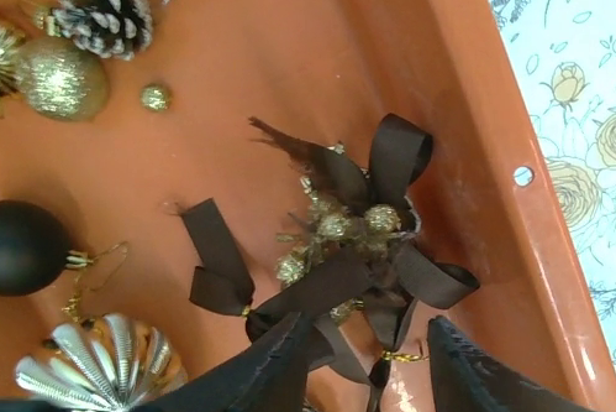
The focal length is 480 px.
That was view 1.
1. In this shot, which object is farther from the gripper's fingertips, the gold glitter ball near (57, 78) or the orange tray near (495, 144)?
the gold glitter ball
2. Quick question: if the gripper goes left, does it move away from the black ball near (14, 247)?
no
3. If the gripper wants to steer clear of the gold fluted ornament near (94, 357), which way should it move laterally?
right
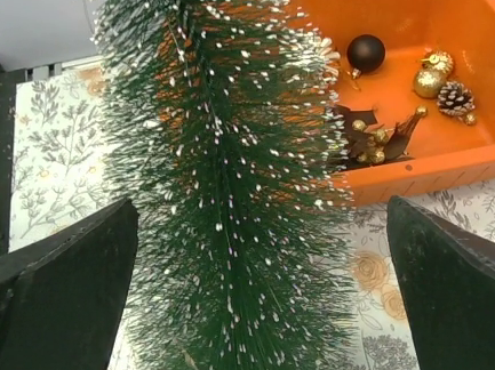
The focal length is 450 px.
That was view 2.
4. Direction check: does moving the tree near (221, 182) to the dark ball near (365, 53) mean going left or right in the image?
right
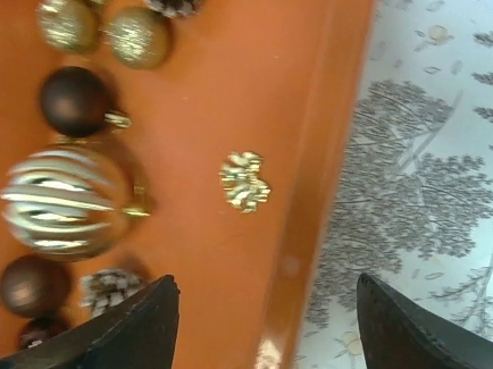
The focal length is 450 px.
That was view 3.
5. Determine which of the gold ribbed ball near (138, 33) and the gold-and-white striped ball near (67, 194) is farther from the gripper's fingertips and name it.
the gold ribbed ball
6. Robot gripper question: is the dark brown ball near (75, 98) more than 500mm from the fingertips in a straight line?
no
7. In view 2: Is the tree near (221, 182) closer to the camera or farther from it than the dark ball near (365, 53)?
closer
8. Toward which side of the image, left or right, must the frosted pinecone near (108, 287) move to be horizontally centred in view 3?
right
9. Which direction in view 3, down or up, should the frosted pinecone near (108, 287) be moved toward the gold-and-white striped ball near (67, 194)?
up
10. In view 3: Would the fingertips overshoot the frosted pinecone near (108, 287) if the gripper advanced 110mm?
yes
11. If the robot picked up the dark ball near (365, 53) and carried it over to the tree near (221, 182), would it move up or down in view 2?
down
